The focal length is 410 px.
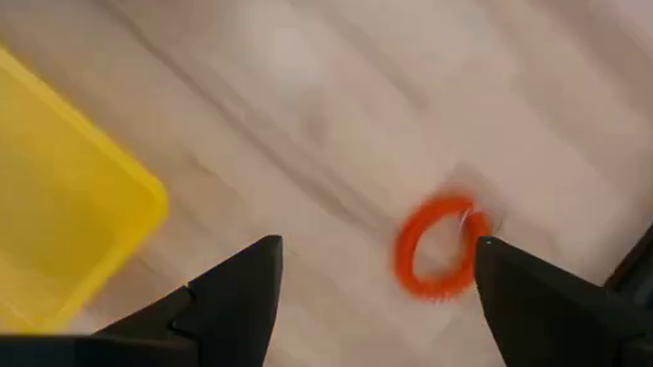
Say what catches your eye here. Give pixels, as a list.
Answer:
- small orange coiled ring (439, 247)

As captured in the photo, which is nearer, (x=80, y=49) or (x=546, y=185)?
(x=80, y=49)

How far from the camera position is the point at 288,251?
0.676 ft

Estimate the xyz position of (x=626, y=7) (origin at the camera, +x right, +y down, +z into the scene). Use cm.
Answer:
(16.2, -9.5, 21.6)

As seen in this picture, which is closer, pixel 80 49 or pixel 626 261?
pixel 80 49

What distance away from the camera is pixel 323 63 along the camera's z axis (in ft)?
0.67

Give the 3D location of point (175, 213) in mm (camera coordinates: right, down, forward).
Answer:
(-72, 14, 200)

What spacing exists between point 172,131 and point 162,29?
48 mm

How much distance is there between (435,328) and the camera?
8.49 inches

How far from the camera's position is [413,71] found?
20.7 cm

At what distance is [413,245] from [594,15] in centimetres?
15.7

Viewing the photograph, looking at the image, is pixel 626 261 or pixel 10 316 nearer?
pixel 10 316

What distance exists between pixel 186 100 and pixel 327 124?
68mm

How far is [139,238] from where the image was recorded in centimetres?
14.4

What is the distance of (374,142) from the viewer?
0.681ft

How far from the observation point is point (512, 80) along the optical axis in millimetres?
213

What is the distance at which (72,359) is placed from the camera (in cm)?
3.6

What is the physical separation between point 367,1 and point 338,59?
3.2 cm
